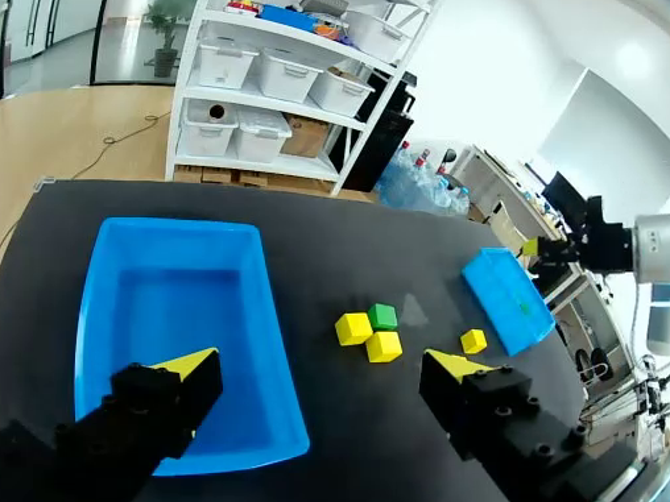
Check if the point at x=513, y=81 is closer to camera than the point at x=164, y=282.
A. Yes
B. No
B
Camera distance of the point at x=334, y=62?
A. 2.8 ft
B. 5.2 ft
B
Assess if the point at x=296, y=52 is at a larger distance from the camera than the point at x=257, y=21.
A. No
B. Yes
B
What distance is the point at x=479, y=318 from the camera at?
A. 1.6 ft
B. 3.1 ft
C. 0.8 ft
A
Distance from the point at x=296, y=52 to the point at x=513, y=81?
A. 3.7 ft
B. 1.9 ft
C. 7.3 ft
C
